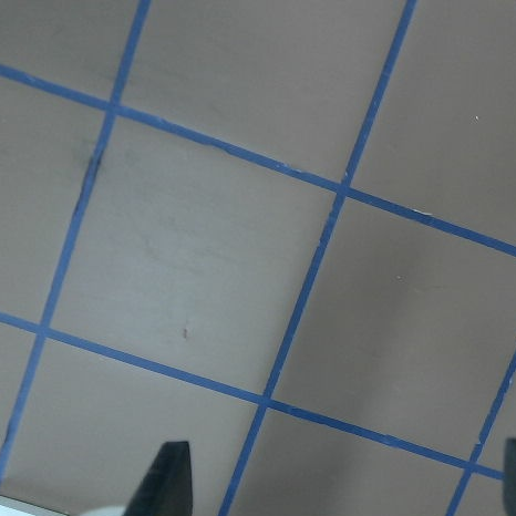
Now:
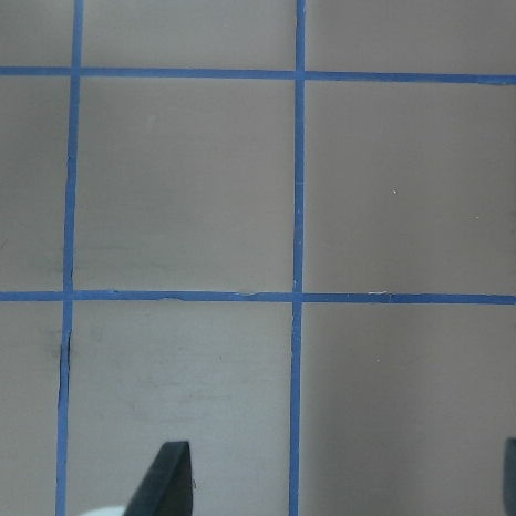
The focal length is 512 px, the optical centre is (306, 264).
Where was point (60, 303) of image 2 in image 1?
[102, 113]
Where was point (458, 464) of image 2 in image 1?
[436, 395]
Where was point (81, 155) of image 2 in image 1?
out of view
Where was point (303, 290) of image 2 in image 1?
[351, 185]
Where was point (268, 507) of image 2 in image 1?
[247, 375]
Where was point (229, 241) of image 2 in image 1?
[294, 109]
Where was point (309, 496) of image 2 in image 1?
[289, 379]
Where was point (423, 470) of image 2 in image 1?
[402, 389]
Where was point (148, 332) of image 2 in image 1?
[184, 174]
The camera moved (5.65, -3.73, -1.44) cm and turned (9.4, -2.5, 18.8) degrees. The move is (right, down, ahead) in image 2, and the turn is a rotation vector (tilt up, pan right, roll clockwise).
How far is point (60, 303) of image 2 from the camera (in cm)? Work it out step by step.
Match in image 1: (102, 113)
Lens distortion: small
With the camera's turn undone = (102, 113) rotated by (-9.4, 2.5, -18.8) degrees = (109, 268)
Shift in x = 109 - 60 = 49 px
Pixels from centre = 109 - 306 = -197 px
Depth = (focal length × move right - pixels from centre × move ahead) / shift = (512 × 5.65 - (-197) × (-1.44)) / 49 = (2892.8 - 283.68) / 49 = 2609.12 / 49 = 53.2 cm
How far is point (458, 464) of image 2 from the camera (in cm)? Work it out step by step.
Match in image 1: (436, 395)
Lens distortion: small
With the camera's turn undone = (436, 395) rotated by (-9.4, 2.5, -18.8) degrees = (519, 433)
Shift in x = 519 - 458 = 61 px
Pixels from centre = 519 - 306 = 213 px
Depth = (focal length × move right - pixels from centre × move ahead) / shift = (512 × 5.65 - 213 × (-1.44)) / 61 = (2892.8 - (-306.72)) / 61 = 3199.52 / 61 = 52.5 cm
